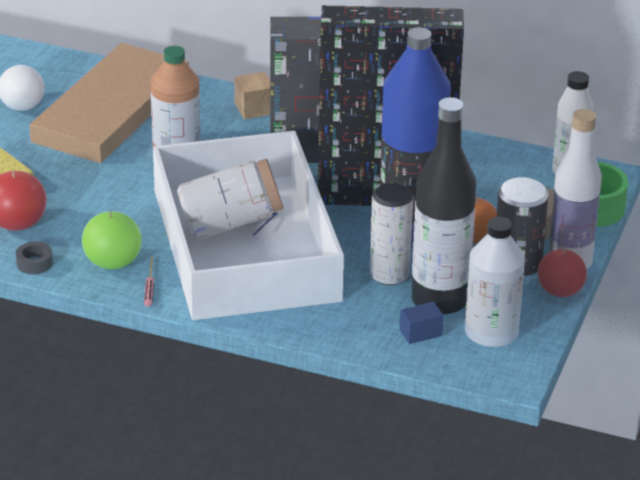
<question>Estimate the distance from the camera to the screwdriver at pixel [149, 287]. Use a full sentence.</question>
<answer>From the lens, the screwdriver at pixel [149, 287] is about 300 cm away.</answer>
<question>Depth of the point at [554, 257] from the viewer? Use a full sentence.</question>
<answer>Along the camera's viewing axis, the point at [554, 257] is 299 cm out.</answer>
<question>How far does the point at [300, 414] sit from the can at pixel [391, 233]? Use a full sentence.</question>
<answer>The point at [300, 414] lies at a distance from the can at pixel [391, 233] of about 88 cm.</answer>
<question>Depth reading at the can at pixel [391, 233]? Use a full sentence.</question>
<answer>The distance between the camera and the can at pixel [391, 233] comes out to 298 cm.</answer>
<question>Give me the range from the camera to the box at pixel [101, 105]. Use a full sentence.</question>
<answer>The depth of the box at pixel [101, 105] is 332 cm.</answer>
<question>How far back from the lens is the point at [271, 123]? Use a full sentence.</question>
<answer>Along the camera's viewing axis, the point at [271, 123] is 322 cm out.</answer>
<question>The point at [14, 476] further away than the point at [298, 289]? (yes/no)</question>
<answer>yes</answer>
